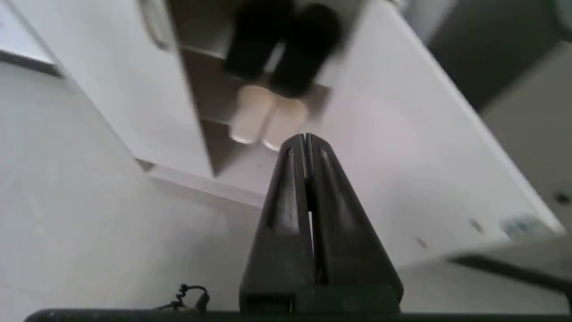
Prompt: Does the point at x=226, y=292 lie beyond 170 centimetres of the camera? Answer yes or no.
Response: no

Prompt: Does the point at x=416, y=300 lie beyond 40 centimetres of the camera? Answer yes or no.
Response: yes

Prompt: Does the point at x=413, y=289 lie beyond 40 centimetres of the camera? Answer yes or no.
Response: yes

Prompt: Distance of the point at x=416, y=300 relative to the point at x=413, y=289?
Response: About 0.028 metres, straight-line.

